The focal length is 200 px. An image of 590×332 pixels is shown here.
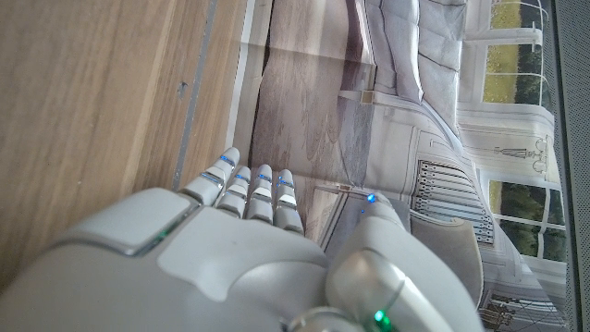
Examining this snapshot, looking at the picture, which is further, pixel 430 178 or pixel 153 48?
pixel 430 178

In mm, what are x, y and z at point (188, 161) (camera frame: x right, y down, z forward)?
(-130, -5, 247)

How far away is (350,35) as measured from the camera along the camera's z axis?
44.1 centimetres

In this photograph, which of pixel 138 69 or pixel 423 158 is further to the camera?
pixel 423 158

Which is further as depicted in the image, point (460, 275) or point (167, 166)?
point (460, 275)

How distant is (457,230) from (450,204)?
0.051 m

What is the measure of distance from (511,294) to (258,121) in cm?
63.8

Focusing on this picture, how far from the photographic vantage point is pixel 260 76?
1.417ft

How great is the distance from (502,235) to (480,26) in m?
0.532

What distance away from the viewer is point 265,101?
0.429m

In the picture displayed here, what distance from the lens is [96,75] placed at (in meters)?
0.109

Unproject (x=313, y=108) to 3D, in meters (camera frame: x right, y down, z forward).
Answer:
(0.037, -0.111, 0.431)

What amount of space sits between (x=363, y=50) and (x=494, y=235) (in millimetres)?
455

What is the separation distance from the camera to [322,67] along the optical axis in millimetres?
436

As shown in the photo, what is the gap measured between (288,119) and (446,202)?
36.5 cm

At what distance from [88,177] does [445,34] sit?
816mm

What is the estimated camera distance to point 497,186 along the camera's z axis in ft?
1.815

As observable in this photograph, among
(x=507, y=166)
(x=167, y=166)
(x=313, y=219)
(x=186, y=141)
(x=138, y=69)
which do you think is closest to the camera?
(x=138, y=69)

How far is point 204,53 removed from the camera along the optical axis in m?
0.252

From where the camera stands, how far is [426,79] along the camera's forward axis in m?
0.550

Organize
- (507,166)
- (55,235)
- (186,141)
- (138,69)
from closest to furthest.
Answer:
(55,235), (138,69), (186,141), (507,166)

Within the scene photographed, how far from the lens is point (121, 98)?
128mm

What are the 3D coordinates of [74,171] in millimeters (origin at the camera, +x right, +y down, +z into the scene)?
(-113, 3, 103)
